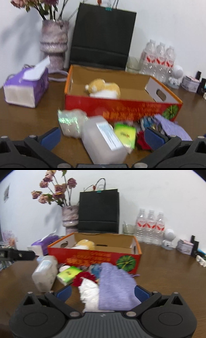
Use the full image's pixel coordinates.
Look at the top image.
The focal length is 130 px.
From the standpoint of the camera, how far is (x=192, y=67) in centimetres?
71.8

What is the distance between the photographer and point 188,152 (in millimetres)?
61

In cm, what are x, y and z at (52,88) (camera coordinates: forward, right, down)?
(42.7, -17.3, 1.2)

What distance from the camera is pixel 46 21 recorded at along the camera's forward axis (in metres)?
0.471

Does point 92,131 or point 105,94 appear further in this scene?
point 105,94

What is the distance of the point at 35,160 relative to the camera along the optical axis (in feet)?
0.179

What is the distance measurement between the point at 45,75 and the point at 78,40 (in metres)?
0.221

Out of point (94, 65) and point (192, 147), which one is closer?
point (192, 147)

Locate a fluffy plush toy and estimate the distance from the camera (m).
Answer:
[103, 87], 0.375 m

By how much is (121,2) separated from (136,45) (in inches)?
9.42

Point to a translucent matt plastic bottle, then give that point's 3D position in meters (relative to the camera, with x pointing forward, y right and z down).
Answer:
(102,146), at (0.169, -0.001, 0.087)

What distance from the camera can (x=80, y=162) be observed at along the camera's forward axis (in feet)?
0.639

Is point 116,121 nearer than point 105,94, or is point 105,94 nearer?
point 116,121

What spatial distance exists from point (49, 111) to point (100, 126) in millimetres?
175

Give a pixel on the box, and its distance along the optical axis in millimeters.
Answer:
(121, 106), 293 millimeters

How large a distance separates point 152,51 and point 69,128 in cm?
57.0

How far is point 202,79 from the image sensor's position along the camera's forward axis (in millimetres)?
658

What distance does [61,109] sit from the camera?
12.90 inches

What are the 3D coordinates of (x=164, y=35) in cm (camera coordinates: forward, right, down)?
(63.8, 34.1, -27.3)

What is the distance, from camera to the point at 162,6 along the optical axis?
0.570 meters
